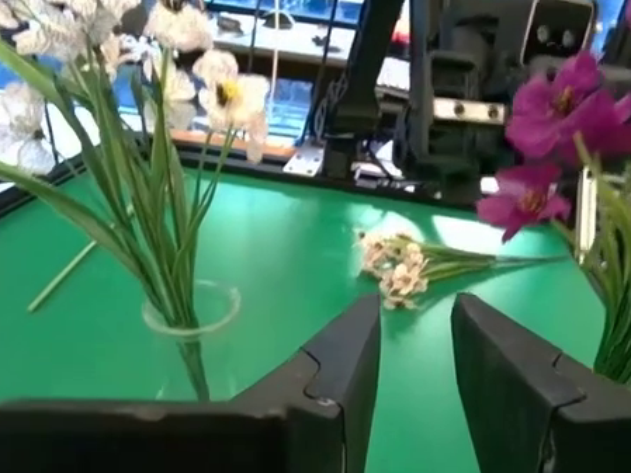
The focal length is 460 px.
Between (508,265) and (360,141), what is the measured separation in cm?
29.8

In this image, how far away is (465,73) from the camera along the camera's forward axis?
238mm

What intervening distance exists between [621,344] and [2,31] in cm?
32.1

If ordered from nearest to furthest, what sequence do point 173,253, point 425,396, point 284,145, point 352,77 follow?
1. point 173,253
2. point 425,396
3. point 352,77
4. point 284,145

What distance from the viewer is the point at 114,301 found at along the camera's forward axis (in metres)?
0.458

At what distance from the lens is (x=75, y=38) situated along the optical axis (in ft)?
0.634

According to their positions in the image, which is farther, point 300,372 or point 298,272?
point 298,272

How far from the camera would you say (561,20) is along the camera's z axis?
0.840 ft

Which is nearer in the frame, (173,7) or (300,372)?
(300,372)

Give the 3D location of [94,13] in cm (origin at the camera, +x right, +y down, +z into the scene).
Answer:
(-8.2, -8.4, 18.1)

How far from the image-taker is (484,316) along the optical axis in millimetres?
87

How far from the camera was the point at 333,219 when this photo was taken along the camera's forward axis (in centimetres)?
64.9

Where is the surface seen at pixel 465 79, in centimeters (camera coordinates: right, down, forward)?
(8.1, -8.5, 23.7)

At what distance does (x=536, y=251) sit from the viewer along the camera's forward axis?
62.2 centimetres

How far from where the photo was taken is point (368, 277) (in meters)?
0.525

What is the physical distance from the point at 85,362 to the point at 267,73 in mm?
790

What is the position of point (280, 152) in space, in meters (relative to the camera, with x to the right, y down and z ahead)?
(-0.060, -0.150, 0.827)

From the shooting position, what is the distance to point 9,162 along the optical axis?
0.206m

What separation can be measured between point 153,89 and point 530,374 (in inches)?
8.31

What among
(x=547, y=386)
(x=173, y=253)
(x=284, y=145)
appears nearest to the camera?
(x=547, y=386)

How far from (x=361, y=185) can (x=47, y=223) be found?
425 millimetres

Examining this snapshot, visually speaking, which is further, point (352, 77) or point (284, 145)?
point (284, 145)

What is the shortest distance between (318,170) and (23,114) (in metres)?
0.577
